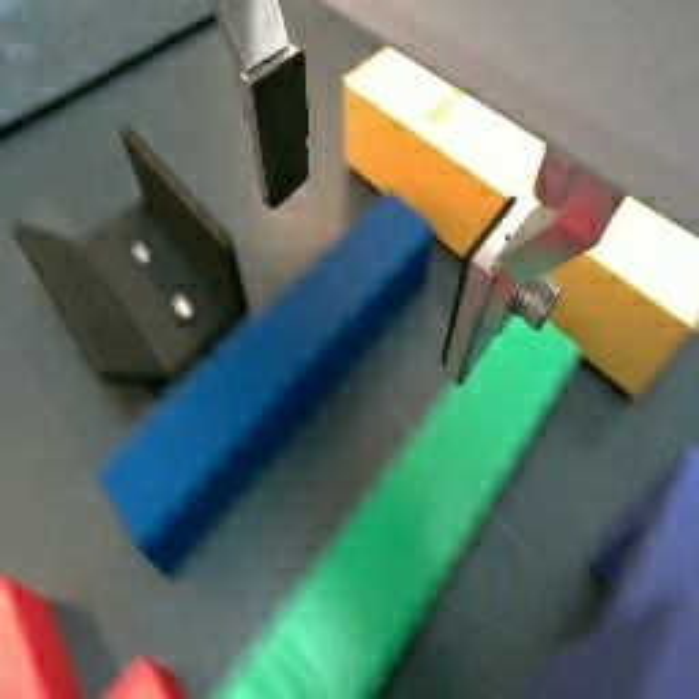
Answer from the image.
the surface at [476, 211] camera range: 0.261 meters
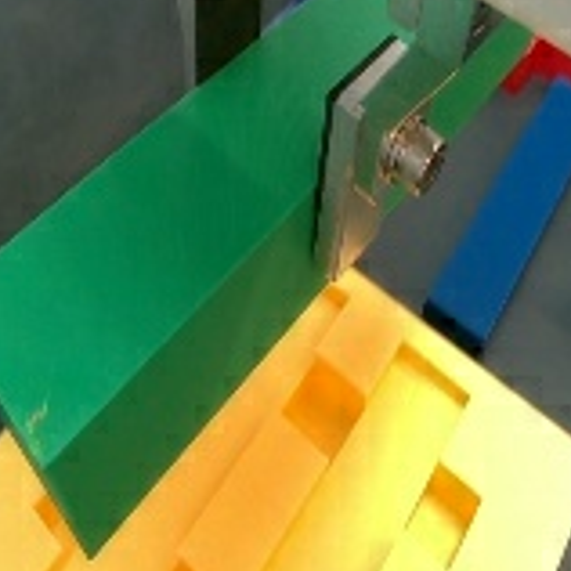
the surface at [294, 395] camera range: 0.300 meters
